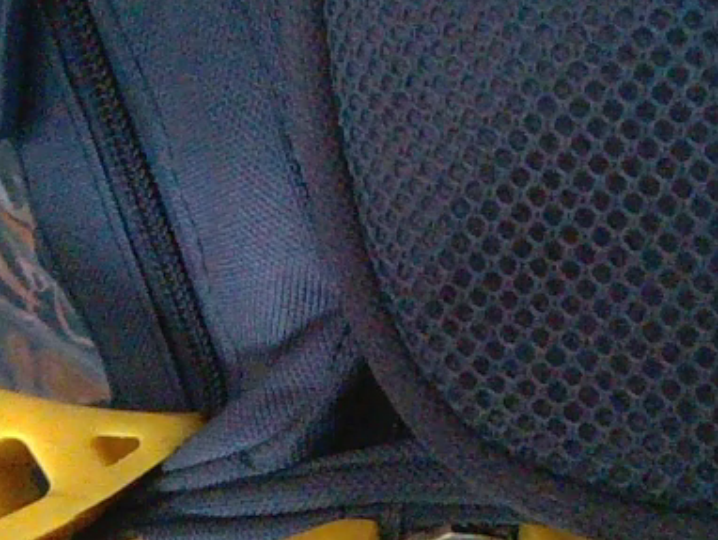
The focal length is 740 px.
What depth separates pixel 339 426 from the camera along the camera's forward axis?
102 millimetres

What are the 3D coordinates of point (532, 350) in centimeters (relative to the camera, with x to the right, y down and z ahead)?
(1.9, 0.9, 7.9)

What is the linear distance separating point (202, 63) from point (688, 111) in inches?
2.73

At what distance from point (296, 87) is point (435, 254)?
1.05 inches

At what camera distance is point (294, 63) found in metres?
0.09

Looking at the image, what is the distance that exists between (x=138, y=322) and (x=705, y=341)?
92 mm

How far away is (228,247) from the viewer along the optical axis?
0.376ft

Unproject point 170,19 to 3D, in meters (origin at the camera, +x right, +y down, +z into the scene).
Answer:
(-0.028, -0.037, 0.113)

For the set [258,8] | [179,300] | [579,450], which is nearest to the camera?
[579,450]

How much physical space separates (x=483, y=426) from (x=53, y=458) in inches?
2.53

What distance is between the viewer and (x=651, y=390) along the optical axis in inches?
2.88

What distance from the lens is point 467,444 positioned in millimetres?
79

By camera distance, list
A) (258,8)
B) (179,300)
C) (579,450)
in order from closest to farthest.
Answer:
(579,450), (258,8), (179,300)

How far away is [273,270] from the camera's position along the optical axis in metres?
0.11

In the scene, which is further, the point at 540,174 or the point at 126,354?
the point at 126,354

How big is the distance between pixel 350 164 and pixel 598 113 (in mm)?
29

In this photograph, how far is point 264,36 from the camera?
4.02 inches

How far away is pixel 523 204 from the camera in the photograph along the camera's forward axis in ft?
0.26

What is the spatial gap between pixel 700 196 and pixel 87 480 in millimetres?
89

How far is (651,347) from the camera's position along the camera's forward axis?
2.87 inches

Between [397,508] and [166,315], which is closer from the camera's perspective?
[397,508]

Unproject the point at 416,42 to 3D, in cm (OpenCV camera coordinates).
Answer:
(0.7, -2.6, 8.4)

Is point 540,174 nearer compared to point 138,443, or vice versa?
point 540,174
